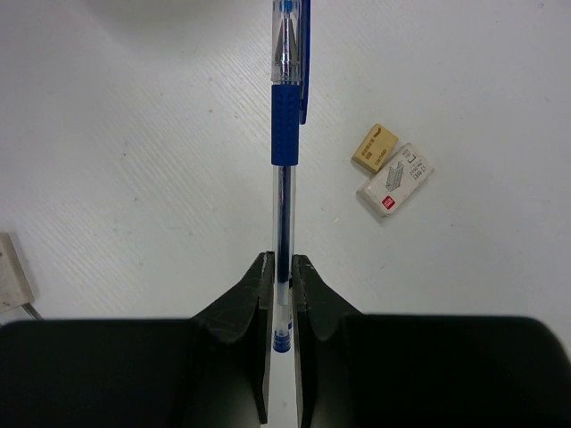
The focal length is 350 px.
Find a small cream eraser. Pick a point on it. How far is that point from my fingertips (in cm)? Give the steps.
Where the fingertips would meet: at (282, 261), depth ≈ 14.9 cm
Small cream eraser: at (407, 169), depth ≈ 26.8 cm
Ahead = object depth - fingertip depth = 26.8 - 14.9 = 11.9 cm
Right of the fingertips ≈ 9.5 cm
Down from the fingertips ≈ -5.3 cm
Total distance = √(ahead² + right² + down²) = √(11.9² + 9.5² + (-5.3)²) = 16.1 cm
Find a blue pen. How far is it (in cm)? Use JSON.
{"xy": [290, 61], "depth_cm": 11.7}
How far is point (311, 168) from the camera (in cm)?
27.7
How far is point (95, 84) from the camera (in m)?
0.264
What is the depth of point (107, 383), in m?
0.030
